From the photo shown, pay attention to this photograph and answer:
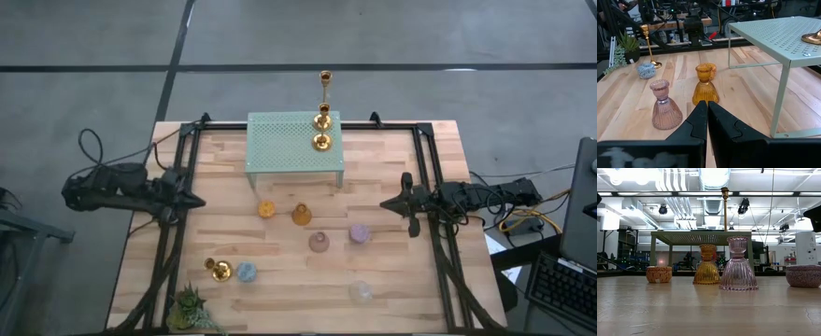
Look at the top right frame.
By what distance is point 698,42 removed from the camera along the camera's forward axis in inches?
29.23

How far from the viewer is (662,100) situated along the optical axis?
11.94 inches

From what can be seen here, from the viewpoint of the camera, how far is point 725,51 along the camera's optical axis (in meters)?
0.728

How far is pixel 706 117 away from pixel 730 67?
1.616 ft

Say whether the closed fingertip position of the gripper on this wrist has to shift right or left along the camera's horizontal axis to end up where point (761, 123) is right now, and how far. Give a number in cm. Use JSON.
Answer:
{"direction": "right", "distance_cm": 10.6}

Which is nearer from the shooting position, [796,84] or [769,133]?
[769,133]

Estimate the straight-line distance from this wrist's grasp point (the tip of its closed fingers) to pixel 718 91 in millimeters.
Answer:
321

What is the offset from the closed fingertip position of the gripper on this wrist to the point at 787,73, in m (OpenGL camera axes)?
(0.109, 0.034, -0.114)

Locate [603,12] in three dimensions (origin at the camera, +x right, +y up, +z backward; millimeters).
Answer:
(-455, 311, -613)

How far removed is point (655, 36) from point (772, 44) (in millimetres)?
624

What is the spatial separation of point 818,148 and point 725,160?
1.65 inches

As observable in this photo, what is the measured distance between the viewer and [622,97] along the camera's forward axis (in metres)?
0.417

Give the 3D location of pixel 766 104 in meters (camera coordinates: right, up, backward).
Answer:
(0.136, -0.049, -0.373)

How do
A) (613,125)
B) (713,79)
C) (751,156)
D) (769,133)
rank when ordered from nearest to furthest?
(751,156) → (769,133) → (613,125) → (713,79)

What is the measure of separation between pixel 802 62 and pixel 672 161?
230 millimetres

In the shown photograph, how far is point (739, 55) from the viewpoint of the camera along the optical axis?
658 millimetres

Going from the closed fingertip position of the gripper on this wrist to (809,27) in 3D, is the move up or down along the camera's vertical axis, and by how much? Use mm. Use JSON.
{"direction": "up", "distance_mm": 149}

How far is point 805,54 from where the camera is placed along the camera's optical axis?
0.739 feet

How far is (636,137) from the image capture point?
0.296 meters

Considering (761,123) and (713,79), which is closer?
(761,123)

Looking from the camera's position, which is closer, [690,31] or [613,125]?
[613,125]

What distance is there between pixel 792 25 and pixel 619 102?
19.68 inches

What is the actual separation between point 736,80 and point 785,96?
0.141m

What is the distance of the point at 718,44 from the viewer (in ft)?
2.518

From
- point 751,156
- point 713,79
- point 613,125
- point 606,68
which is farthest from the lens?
point 606,68

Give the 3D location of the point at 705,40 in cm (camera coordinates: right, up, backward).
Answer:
(-1.7, 21.9, -76.5)

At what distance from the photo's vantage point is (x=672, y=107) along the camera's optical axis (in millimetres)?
317
